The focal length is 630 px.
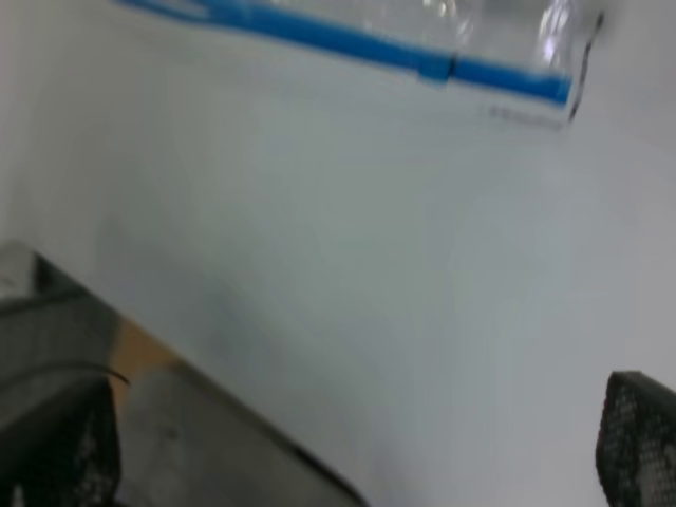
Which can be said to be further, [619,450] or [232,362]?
[232,362]

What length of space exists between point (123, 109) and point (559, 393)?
32.2 centimetres

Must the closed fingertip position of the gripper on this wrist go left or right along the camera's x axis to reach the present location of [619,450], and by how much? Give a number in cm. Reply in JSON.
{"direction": "right", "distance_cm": 4.5}

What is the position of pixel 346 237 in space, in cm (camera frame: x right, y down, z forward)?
(0.6, -1.1, 32.9)

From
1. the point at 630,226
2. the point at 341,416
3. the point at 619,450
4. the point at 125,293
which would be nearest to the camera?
the point at 619,450

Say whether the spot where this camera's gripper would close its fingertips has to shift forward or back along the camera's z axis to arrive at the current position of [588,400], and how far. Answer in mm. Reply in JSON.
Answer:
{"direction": "forward", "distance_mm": 142}

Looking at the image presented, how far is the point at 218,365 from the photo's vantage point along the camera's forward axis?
0.383 meters

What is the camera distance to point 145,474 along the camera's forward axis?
419 millimetres

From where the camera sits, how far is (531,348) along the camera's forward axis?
275 mm

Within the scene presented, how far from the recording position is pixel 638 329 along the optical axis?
0.824 ft

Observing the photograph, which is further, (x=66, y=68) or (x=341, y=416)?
(x=66, y=68)

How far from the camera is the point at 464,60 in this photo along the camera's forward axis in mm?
255

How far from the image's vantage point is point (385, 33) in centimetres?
31.2

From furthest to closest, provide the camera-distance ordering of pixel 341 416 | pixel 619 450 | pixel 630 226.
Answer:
pixel 341 416 > pixel 630 226 > pixel 619 450

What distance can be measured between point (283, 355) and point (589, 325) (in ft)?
0.537

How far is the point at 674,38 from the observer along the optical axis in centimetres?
24.4

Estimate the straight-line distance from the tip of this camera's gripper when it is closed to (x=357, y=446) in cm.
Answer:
21.7

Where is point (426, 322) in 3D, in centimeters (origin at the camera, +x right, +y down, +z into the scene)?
(4.3, 3.1, 30.4)

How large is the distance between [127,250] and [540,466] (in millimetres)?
289

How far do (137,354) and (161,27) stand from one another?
210mm

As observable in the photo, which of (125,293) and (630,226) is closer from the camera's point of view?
(630,226)

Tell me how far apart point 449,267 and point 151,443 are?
9.38 inches

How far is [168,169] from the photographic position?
15.86 inches

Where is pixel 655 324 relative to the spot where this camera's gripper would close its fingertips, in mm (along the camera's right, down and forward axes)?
(118, -5, 128)

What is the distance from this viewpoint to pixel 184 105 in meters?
0.393

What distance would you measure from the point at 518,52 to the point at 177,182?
0.219m

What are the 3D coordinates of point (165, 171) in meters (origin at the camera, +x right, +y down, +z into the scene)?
(-0.108, -0.054, 0.405)
